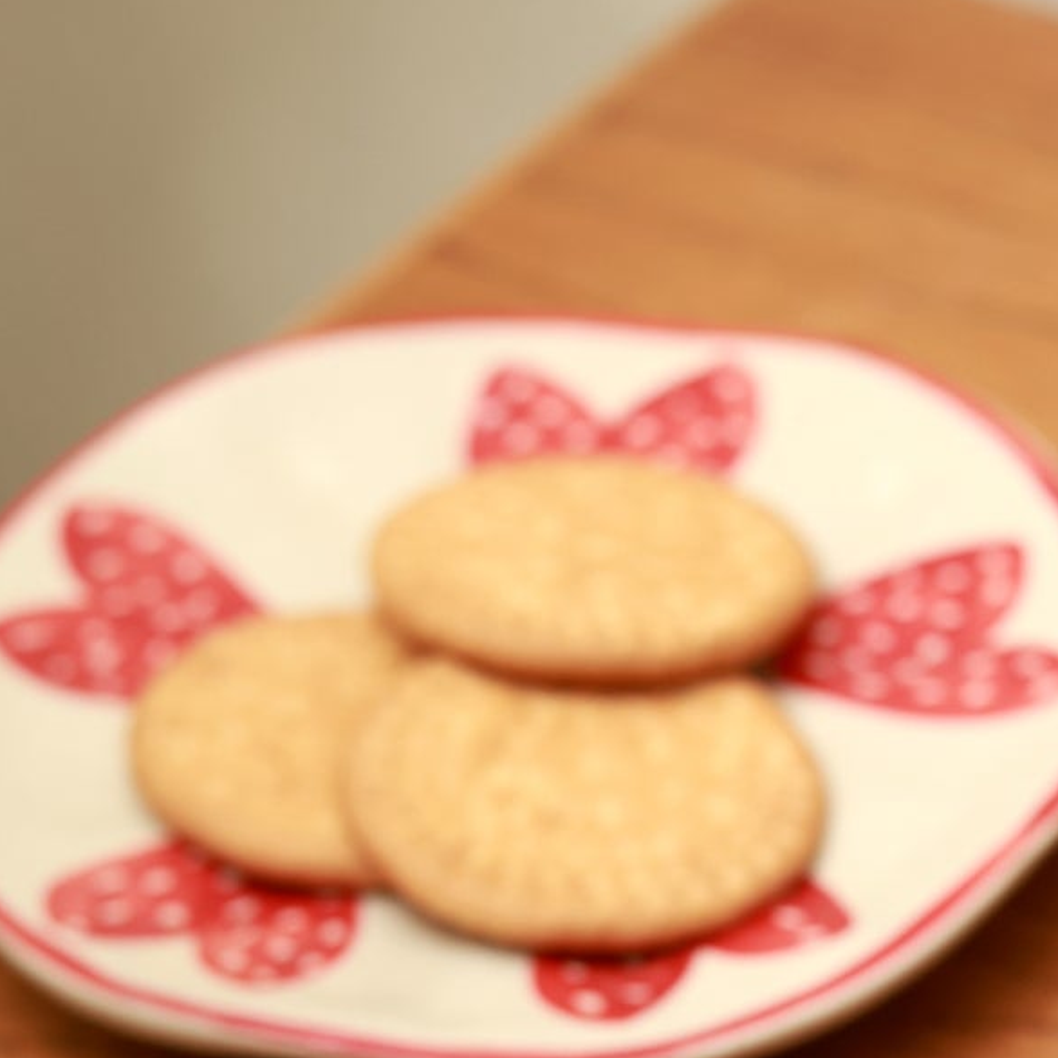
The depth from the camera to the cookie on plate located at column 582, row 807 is 65 cm.
